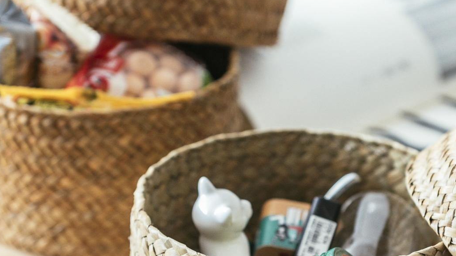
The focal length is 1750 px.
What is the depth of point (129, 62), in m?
1.048
